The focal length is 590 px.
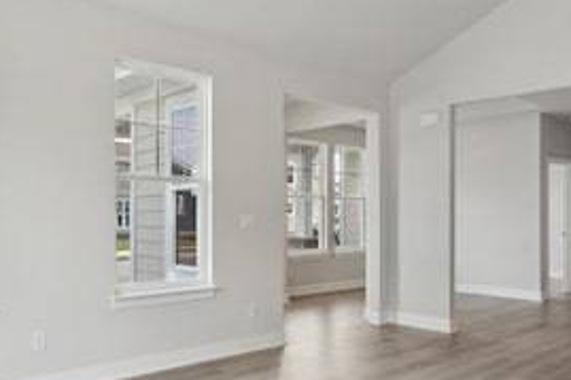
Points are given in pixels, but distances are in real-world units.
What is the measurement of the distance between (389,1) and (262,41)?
1227 mm

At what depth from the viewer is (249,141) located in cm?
554

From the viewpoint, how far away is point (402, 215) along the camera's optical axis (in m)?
7.04

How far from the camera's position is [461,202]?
9.91 metres

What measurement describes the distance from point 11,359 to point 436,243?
4549 millimetres

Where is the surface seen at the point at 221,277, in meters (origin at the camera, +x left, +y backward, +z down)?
(0.59, -5.34, 0.81)

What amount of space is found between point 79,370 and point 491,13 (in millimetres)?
5188

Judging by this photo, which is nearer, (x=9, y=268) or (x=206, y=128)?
(x=9, y=268)

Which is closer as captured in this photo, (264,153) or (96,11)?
(96,11)

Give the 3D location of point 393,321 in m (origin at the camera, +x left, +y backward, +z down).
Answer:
(-1.28, -7.01, 1.58)

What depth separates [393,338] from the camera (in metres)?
6.15

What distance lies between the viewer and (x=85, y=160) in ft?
14.3

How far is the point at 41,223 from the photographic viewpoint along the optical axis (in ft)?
13.6

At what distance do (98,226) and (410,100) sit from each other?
160 inches

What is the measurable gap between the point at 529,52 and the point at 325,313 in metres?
3.92

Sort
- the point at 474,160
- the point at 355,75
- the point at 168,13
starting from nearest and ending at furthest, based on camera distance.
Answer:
the point at 168,13, the point at 355,75, the point at 474,160

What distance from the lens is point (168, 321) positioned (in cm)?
491

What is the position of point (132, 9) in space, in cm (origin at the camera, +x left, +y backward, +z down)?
(120, -461, -140)

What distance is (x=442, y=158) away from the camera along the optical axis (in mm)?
6680

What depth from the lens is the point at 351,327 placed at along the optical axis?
669 centimetres

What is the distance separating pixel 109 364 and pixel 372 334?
297cm

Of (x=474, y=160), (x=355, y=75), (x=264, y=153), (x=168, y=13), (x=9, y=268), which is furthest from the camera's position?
(x=474, y=160)

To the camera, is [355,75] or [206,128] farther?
[355,75]
